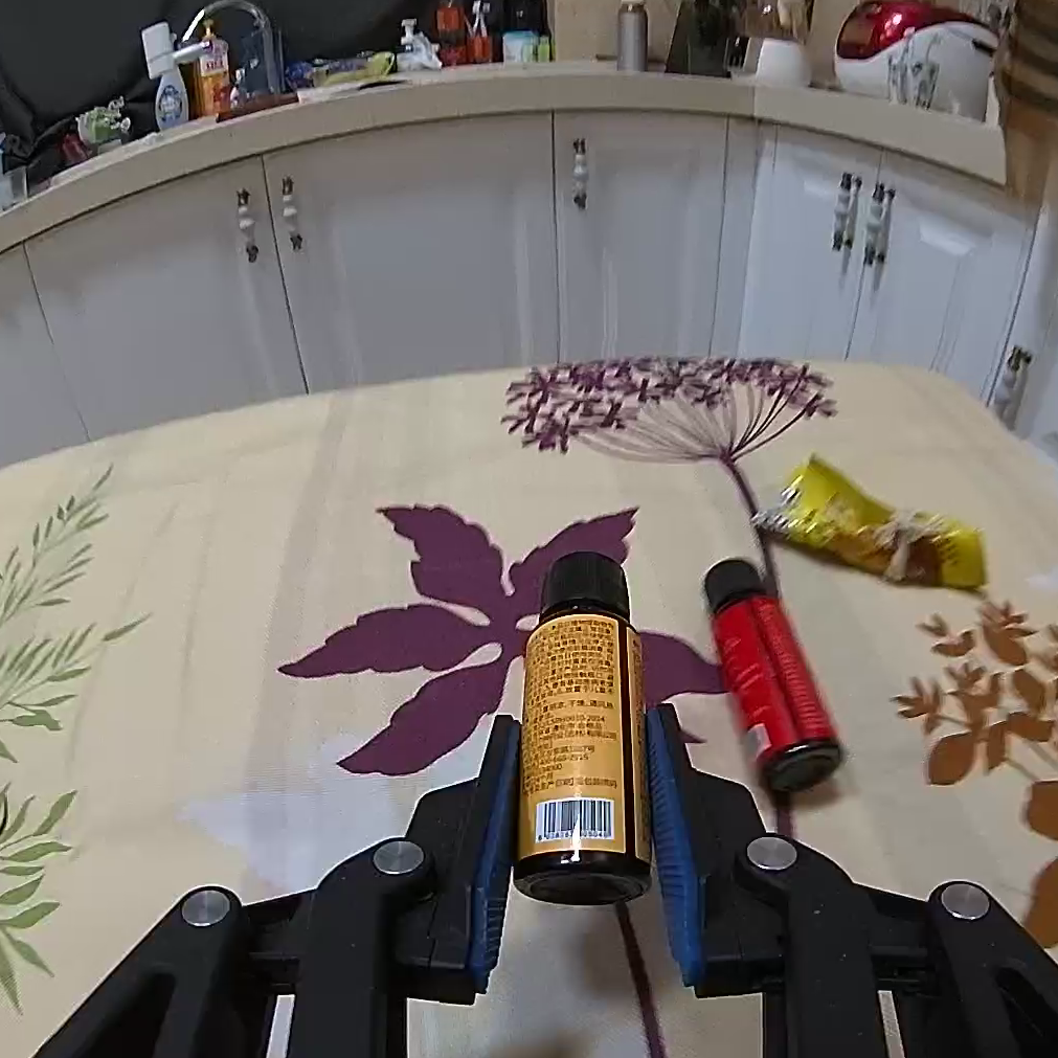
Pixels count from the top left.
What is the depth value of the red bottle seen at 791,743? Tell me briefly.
Around 5.5 inches.
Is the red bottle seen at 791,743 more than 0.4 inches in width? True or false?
True
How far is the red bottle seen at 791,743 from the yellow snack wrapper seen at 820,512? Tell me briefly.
About 4.0 inches apart.
